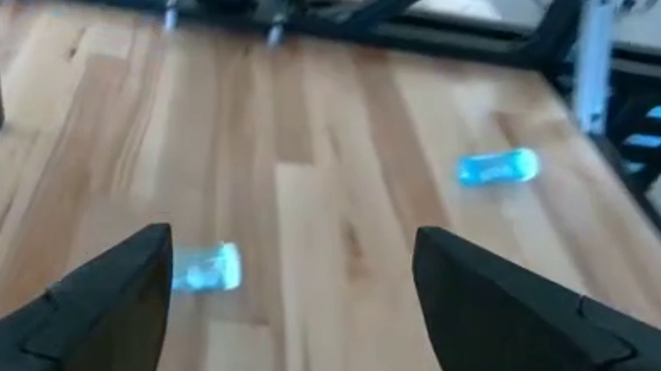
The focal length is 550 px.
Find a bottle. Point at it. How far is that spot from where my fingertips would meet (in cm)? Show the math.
Where the fingertips would meet: at (305, 253), depth ~ 11.0 cm
Bottle: at (512, 166), depth ~ 44.8 cm
Forward = object depth - fingertip depth = 44.8 - 11.0 = 33.8 cm
Right of the fingertips ~ 20.2 cm
Down from the fingertips ~ -1.1 cm
Total distance = sqrt(forward**2 + right**2 + down**2) = sqrt(33.8**2 + 20.2**2 + (-1.1)**2) = 39.4 cm
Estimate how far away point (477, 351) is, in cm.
8.3
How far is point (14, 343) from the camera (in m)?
0.061
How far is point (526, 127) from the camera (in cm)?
52.7
